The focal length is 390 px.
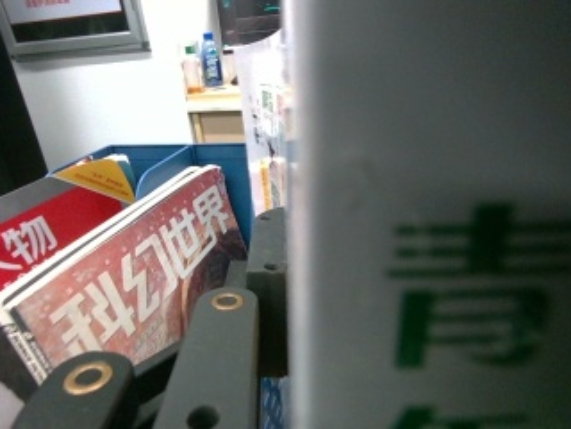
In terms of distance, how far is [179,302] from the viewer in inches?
10.17

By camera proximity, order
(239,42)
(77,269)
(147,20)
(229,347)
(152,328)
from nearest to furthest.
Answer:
1. (229,347)
2. (77,269)
3. (152,328)
4. (147,20)
5. (239,42)

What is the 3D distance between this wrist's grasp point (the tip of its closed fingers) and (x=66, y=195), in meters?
0.25

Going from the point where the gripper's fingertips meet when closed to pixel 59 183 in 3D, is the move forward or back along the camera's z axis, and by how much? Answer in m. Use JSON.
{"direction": "forward", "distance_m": 0.173}

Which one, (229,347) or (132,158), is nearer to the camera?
(229,347)

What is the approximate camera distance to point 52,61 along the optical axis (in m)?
1.51

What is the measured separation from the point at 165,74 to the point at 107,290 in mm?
1436

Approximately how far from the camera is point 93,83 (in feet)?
5.00

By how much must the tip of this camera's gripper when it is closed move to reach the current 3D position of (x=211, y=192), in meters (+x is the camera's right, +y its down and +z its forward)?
(-0.068, -0.024, 0.199)

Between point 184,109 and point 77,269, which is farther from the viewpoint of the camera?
point 184,109

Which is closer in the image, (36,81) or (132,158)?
(132,158)

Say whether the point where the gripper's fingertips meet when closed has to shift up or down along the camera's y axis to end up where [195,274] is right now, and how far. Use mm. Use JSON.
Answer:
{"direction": "down", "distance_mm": 36}

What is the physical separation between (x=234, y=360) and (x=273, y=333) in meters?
0.03

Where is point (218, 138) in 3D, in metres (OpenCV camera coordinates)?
(-0.268, -0.304, 1.554)

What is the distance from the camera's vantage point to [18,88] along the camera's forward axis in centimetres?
143.3

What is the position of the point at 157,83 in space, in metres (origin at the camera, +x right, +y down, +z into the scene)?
(-0.491, -0.505, 1.491)

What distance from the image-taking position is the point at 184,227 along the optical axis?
0.897ft

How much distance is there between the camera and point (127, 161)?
311mm

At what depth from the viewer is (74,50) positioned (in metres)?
1.48

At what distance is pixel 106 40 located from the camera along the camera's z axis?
144.0 cm

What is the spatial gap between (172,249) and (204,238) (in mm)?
38

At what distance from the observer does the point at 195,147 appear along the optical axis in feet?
1.07

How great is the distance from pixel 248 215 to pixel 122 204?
106 mm

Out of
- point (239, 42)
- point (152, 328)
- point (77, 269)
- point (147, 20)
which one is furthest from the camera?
point (239, 42)

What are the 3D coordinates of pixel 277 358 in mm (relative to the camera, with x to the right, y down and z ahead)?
(-2, 35, 95)

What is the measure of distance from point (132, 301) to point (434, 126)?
0.22 metres

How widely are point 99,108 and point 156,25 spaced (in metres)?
0.42
